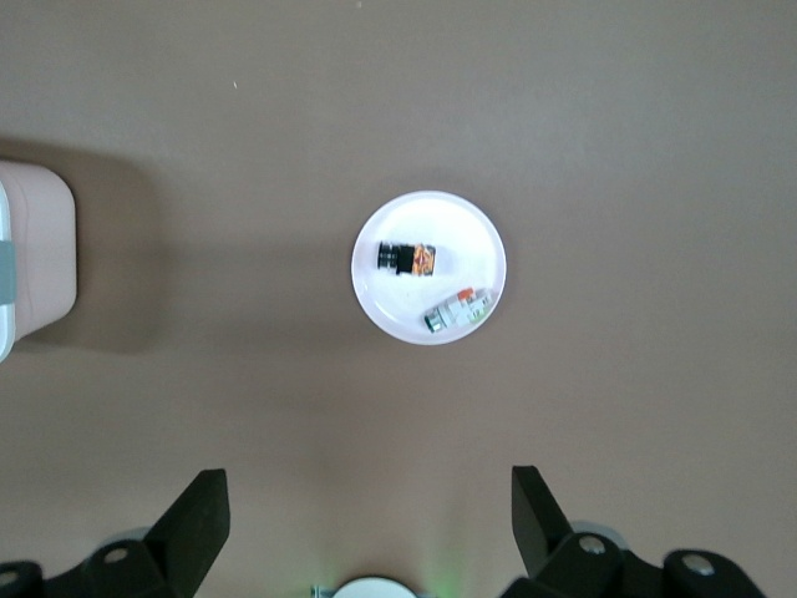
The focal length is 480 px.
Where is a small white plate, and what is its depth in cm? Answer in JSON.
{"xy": [467, 237], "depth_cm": 57.6}
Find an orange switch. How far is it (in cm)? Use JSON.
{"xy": [405, 259], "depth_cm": 56.3}
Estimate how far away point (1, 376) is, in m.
0.664
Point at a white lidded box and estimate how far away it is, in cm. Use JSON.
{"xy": [31, 256], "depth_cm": 51.7}
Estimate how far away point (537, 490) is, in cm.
13.0
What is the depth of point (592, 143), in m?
0.548
